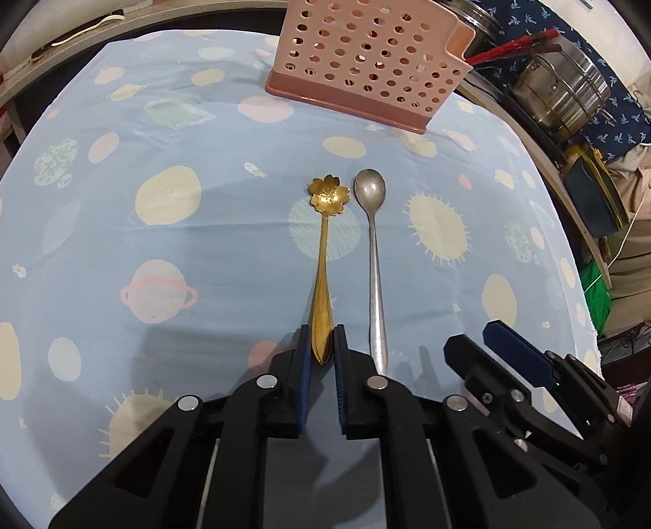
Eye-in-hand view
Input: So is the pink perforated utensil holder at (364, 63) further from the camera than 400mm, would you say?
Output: No
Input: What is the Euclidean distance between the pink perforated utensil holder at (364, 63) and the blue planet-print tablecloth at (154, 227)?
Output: 216mm
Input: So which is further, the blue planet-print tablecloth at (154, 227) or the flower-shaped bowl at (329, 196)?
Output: The flower-shaped bowl
